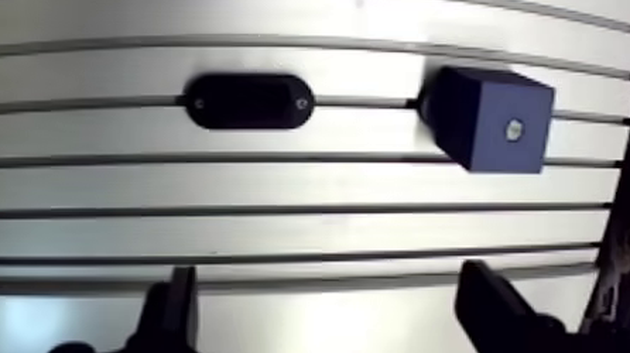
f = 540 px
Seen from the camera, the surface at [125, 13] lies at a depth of 15.6 inches.
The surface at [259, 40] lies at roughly 17.1 inches from the camera.
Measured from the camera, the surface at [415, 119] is 18.9 inches away.
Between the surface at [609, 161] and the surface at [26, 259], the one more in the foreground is the surface at [26, 259].
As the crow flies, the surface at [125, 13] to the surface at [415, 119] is 10.4 inches.
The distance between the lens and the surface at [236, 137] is 17.8 inches.
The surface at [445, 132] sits 18.2 inches from the camera.
